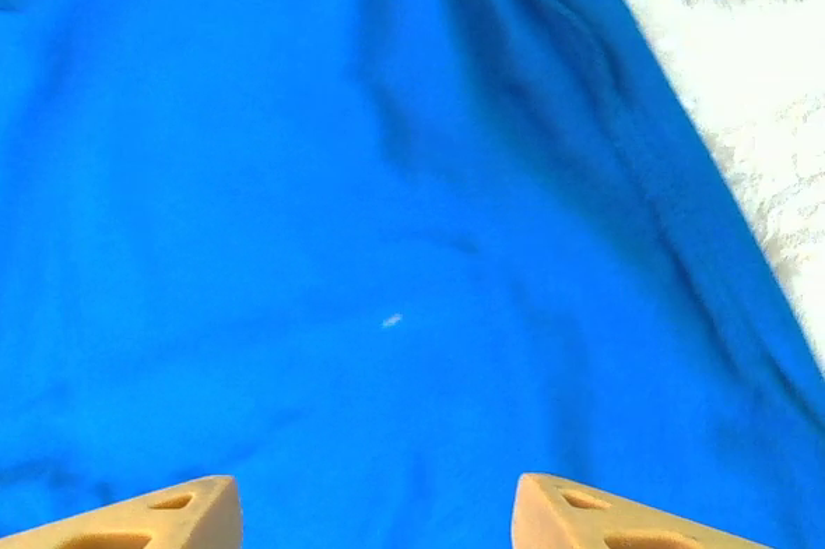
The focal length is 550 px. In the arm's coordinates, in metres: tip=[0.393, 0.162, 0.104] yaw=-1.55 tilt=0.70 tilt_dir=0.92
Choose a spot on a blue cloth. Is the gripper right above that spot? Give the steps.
Blue cloth: at (369, 243)
Spot straight below the gripper: (538, 403)
Gap right in the image ≈ -0.058 m
Gap up in the image ≈ 0.049 m
Image right, in the arm's axes = (cos(yaw), sin(yaw)) = (cos(-1.55), sin(-1.55)) = (0.021, -1.000)
Image up, in the arm's axes = (-sin(yaw), cos(yaw)) = (1.000, 0.021)
Move = gap right × image right + gap up × image up = -0.058 × (0.021, -1.000) + 0.049 × (1.000, 0.021) = (0.048, 0.059) m
New position = tip + move = (0.393, 0.162) + (0.048, 0.059) = (0.441, 0.221) m
Distance to move = √(0.048² + 0.059²) = 0.076 m
Lined up (within 0.02 m)? 0.076 ≥ 0.02, so no
